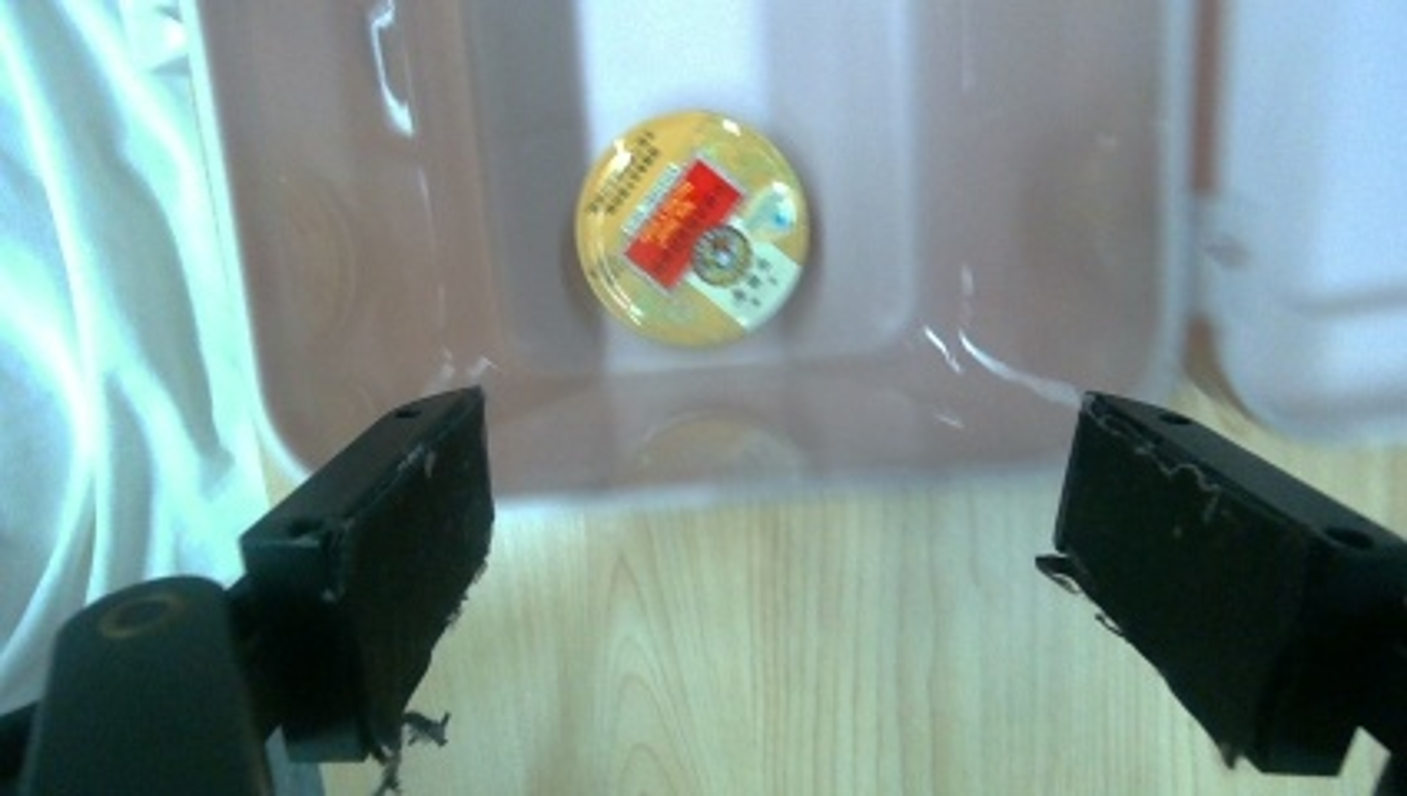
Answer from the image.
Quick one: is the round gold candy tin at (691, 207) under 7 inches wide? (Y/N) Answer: Y
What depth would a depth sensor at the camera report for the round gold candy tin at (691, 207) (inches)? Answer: The round gold candy tin at (691, 207) has a depth from the camera of 9.2 inches.
